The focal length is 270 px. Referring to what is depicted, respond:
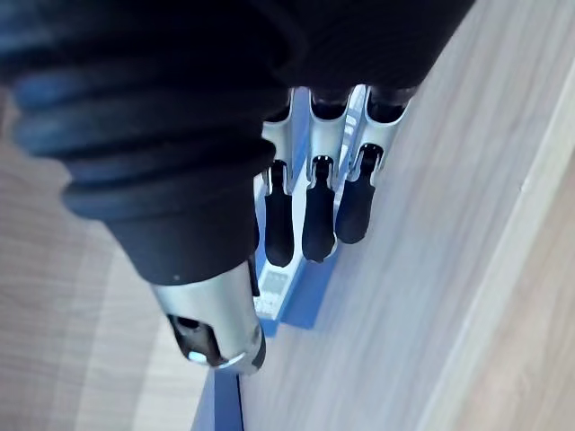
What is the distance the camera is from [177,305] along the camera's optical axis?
0.07 metres

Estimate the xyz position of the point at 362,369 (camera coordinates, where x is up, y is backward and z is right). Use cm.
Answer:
(-9.3, -17.6, 5.3)

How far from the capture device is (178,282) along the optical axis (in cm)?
6.5

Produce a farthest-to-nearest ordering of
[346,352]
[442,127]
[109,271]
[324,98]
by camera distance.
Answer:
[109,271] → [346,352] → [442,127] → [324,98]

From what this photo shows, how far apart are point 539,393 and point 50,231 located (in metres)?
0.53

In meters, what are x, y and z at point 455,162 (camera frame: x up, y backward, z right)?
(0.034, -0.143, 0.093)

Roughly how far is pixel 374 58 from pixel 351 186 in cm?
6.5

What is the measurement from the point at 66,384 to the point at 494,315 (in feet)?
1.86

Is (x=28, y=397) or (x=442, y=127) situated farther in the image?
(x=28, y=397)

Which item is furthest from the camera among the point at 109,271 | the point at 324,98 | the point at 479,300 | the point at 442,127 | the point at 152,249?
the point at 109,271

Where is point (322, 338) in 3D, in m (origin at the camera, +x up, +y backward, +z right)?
(-0.094, -0.226, 0.035)

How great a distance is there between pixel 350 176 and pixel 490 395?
13.7 centimetres

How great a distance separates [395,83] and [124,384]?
21.63 inches

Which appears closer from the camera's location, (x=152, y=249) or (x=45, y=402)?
(x=152, y=249)

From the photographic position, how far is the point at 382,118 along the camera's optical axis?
0.342 ft

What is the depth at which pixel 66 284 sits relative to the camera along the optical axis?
39.2 cm

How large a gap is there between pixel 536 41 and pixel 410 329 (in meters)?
0.15

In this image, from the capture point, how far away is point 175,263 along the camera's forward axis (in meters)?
0.06

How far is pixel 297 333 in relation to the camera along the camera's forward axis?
0.874 feet

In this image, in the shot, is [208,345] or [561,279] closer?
[208,345]

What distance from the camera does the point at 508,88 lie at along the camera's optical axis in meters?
0.13

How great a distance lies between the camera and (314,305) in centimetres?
24.2

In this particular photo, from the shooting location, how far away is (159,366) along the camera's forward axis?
0.45 meters
